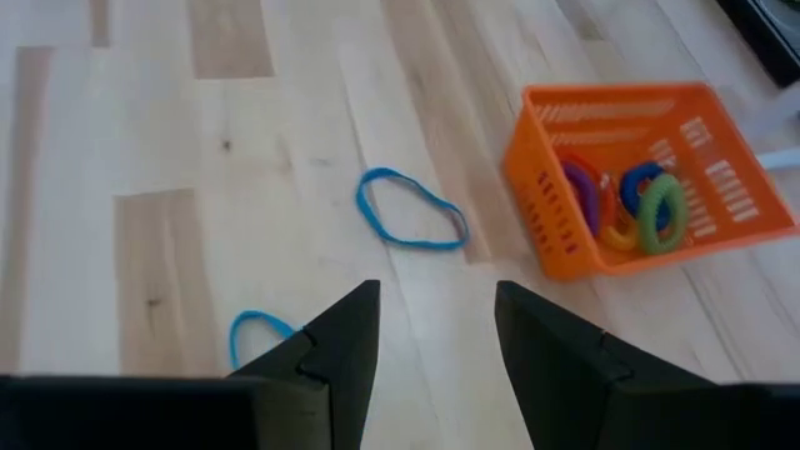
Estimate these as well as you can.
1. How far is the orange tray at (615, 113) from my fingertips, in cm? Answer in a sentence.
The distance separating the orange tray at (615, 113) from the fingertips is 23 cm.
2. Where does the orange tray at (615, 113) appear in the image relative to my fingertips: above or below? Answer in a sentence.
In the image, the orange tray at (615, 113) is above the fingertips.
